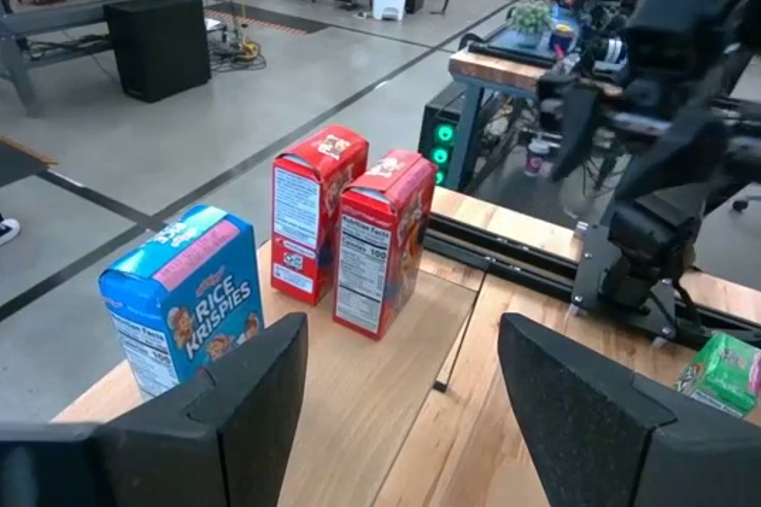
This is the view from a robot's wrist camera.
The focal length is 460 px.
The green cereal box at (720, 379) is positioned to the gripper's right.
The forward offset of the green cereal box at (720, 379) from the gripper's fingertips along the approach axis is 23.4 centimetres.
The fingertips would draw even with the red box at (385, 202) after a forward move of 18.1 centimetres.
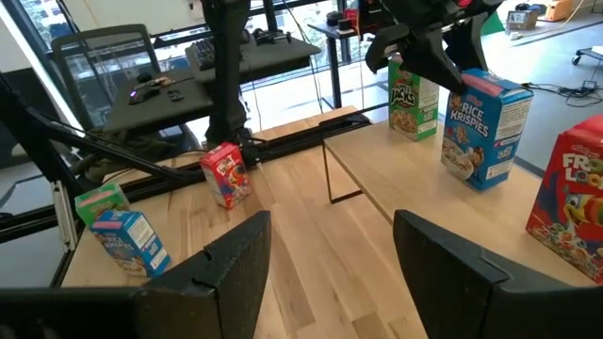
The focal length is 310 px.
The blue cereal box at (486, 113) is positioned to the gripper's right.
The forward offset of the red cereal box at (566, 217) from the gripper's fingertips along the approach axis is 14.3 centimetres.
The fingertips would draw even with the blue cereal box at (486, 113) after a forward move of 22.9 centimetres.
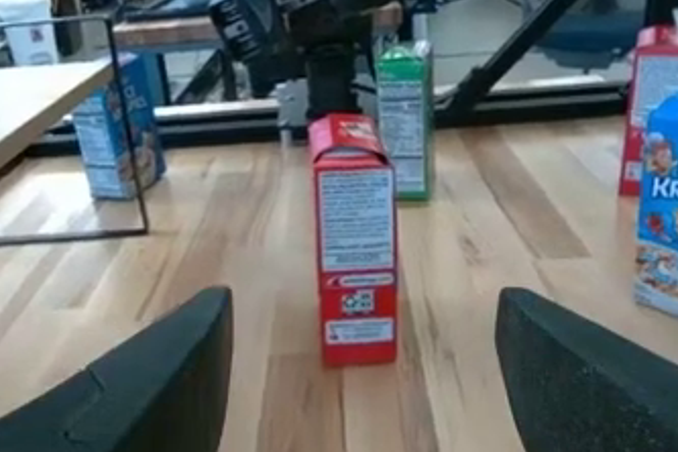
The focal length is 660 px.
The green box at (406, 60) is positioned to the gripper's right.
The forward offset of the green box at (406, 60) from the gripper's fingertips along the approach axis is 43.9 centimetres.
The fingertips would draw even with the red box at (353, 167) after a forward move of 21.5 centimetres.
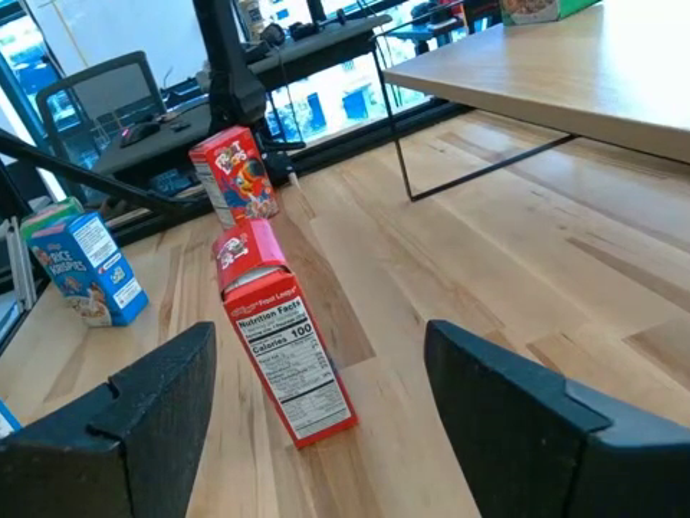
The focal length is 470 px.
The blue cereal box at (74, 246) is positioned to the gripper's left.
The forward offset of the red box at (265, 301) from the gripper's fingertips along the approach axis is 11.7 centimetres.
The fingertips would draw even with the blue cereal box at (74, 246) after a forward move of 34.6 centimetres.
